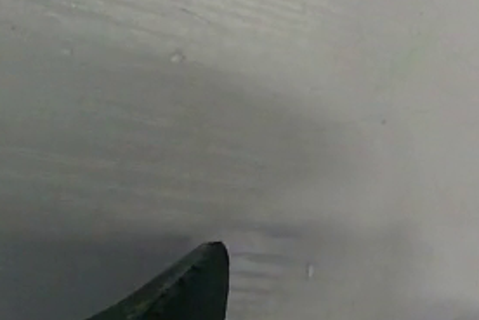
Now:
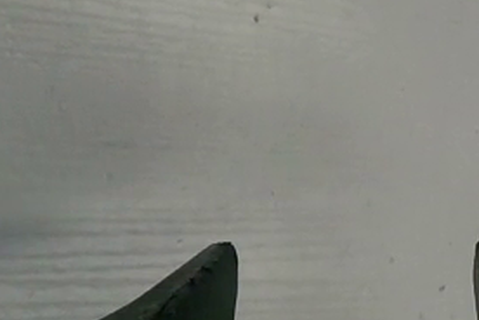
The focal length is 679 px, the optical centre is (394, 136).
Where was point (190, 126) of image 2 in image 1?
[295, 7]
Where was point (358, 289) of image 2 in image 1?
[463, 268]
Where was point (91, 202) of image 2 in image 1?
[152, 90]
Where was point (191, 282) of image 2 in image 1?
on the gripper
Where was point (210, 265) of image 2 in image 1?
on the gripper
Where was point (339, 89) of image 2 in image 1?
out of view
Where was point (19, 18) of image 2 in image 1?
out of view
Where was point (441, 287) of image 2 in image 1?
out of view
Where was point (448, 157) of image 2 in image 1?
out of view
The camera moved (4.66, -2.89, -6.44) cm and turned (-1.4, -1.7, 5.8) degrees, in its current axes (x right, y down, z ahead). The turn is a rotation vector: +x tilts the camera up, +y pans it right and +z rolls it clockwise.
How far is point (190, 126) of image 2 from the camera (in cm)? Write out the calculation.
Same point in image 1: (295, 7)
Lens distortion: small
With the camera's turn undone = (295, 7) rotated by (1.4, 1.7, -5.8) degrees = (302, 0)
Parallax in y = 0 − 126 = -126 px
Pixels from centre = 0 − 136 = -136 px
Depth = (focal length × move down − pixels from centre × move ahead) ÷ parallax = (679 × (-2.89) − (-136) × (-6.44)) ÷ (-126) = (-1962.31 − 875.84) ÷ (-126) = -2838.15 ÷ (-126) = 22.5 cm
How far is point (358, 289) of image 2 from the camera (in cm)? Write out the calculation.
Same point in image 1: (463, 268)
Lens distortion: small
With the camera's turn undone = (463, 268) rotated by (1.4, 1.7, -5.8) degrees = (495, 243)
Parallax in x = 495 − 358 = 137 px
Pixels from centre = 495 − 394 = 101 px
Depth = (focal length × move right − pixels from centre × move ahead) ÷ parallax = (679 × 4.66 − 101 × (-6.44)) ÷ 137 = (3164.14 − (-650.44)) ÷ 137 = 3814.58 ÷ 137 = 27.8 cm
